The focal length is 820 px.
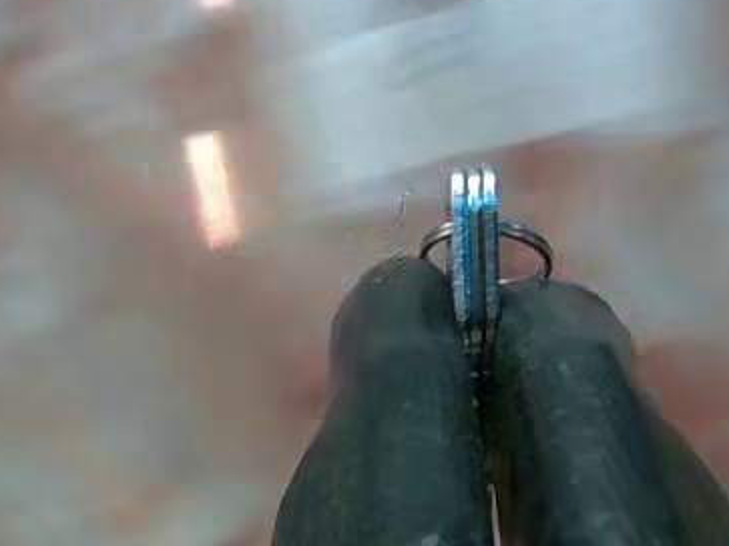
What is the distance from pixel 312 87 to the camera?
245mm

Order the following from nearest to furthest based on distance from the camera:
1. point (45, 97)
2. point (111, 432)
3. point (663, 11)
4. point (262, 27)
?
point (663, 11) → point (262, 27) → point (45, 97) → point (111, 432)

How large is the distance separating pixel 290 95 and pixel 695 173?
121 millimetres

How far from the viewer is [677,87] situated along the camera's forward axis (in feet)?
0.645

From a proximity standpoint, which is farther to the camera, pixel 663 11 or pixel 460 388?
pixel 663 11

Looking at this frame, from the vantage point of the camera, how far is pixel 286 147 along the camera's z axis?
0.257 metres

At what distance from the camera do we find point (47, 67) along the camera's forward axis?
293 millimetres

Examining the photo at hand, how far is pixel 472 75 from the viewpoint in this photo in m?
0.220

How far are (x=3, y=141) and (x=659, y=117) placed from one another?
0.240 m

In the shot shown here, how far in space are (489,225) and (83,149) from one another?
0.242m

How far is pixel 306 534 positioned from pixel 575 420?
23 millimetres

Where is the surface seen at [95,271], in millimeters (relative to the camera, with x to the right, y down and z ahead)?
(-101, 0, 314)

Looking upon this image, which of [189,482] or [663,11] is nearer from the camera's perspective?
[663,11]

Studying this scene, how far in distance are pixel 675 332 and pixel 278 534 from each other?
6.95 inches

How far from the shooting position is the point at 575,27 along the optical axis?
0.204 metres

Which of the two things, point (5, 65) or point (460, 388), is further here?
point (5, 65)

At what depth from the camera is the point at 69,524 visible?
14.64 inches

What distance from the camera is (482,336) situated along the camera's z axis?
0.089m

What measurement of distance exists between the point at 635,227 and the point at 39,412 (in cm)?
26.5

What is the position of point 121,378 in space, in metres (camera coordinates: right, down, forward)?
(-0.094, 0.041, 0.325)

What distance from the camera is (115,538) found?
14.13 inches

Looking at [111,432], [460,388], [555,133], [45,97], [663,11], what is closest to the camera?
[460,388]

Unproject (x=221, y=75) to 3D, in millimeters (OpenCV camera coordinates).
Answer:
(-45, -63, 260)
